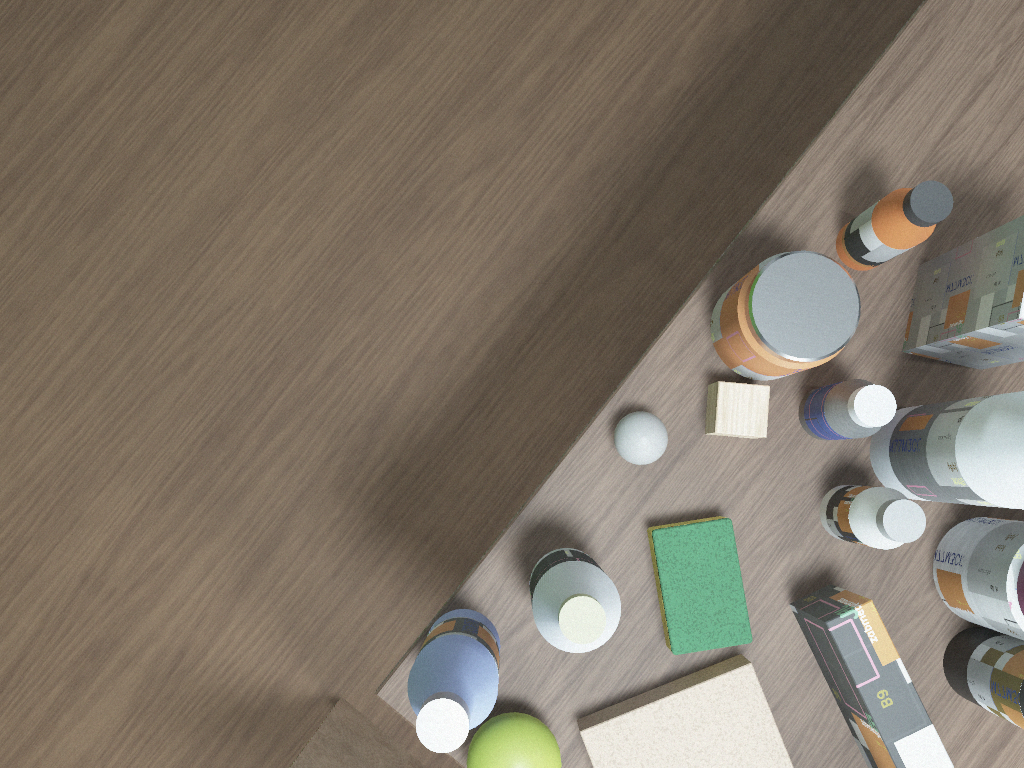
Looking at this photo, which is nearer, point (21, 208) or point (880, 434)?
point (880, 434)

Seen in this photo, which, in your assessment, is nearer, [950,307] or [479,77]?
[950,307]

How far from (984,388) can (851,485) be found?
14.4 centimetres

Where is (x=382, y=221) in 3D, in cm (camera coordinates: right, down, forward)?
(-20.2, -25.3, 147.4)

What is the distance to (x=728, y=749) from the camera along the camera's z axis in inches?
28.47

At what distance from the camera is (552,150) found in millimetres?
1484

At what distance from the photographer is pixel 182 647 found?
1.420 m

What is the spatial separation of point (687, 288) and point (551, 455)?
33.3 cm

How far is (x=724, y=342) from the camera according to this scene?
742 millimetres

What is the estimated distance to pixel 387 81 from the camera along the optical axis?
4.899ft

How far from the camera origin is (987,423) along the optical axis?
1.944 ft

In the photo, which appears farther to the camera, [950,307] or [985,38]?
[985,38]

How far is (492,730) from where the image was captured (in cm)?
71.0

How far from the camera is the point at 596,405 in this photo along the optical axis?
1.451 m

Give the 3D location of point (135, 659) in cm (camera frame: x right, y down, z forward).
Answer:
(-56.4, 41.3, 141.8)

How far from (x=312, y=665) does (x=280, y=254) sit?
0.628m

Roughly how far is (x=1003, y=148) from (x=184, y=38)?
3.994 feet
